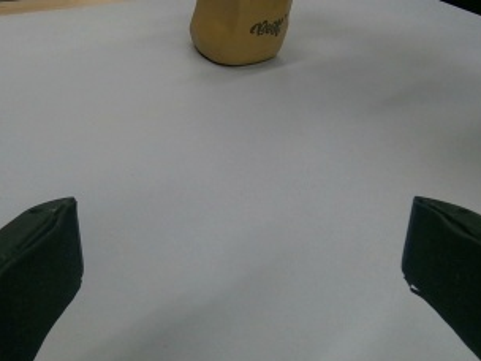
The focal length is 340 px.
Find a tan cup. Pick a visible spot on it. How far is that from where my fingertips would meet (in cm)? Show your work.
Where the fingertips would meet: at (235, 212), depth: about 11.4 cm
Tan cup: at (239, 27), depth: about 26.9 cm
Ahead = object depth - fingertip depth = 26.9 - 11.4 = 15.5 cm
Right of the fingertips: about 1.7 cm
Down from the fingertips: about -13.5 cm
Straight-line distance = sqrt(ahead^2 + right^2 + down^2) = sqrt(15.5^2 + 1.7^2 + (-13.5)^2) = 20.6 cm
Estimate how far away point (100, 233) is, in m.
0.16
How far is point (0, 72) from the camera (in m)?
0.25
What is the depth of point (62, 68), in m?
0.26
